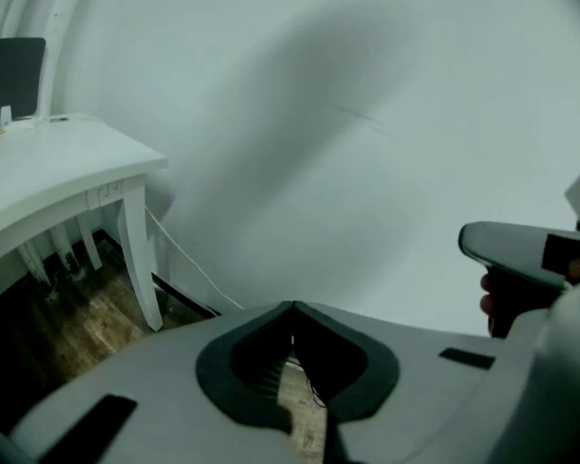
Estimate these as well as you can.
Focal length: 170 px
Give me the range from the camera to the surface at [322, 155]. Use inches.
Roughly 12.6 in
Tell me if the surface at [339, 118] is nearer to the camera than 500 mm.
Yep
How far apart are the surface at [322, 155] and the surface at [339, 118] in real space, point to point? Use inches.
Roughly 3.2 in
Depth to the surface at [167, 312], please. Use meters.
Roughly 0.659 m
